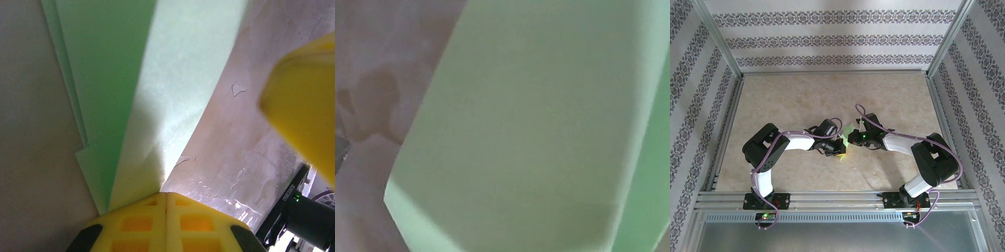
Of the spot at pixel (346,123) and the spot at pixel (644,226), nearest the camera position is the spot at pixel (644,226).
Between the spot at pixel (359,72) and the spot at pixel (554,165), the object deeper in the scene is the spot at pixel (359,72).
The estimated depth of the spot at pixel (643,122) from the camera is 4.3 inches.
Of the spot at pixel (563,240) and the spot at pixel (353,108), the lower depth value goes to the spot at pixel (563,240).
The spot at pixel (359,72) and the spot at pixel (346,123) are 0.8 inches apart.
